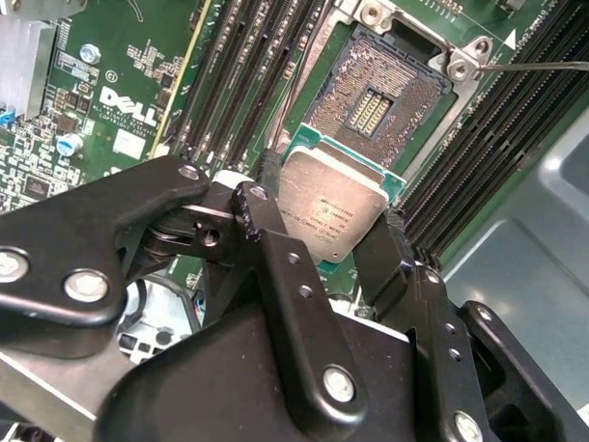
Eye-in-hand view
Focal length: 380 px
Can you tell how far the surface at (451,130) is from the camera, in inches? 7.2
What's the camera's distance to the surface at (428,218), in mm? 205
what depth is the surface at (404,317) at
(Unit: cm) 10.8
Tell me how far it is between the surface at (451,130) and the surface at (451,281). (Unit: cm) 8.8
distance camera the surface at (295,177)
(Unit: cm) 14.1
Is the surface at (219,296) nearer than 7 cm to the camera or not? no
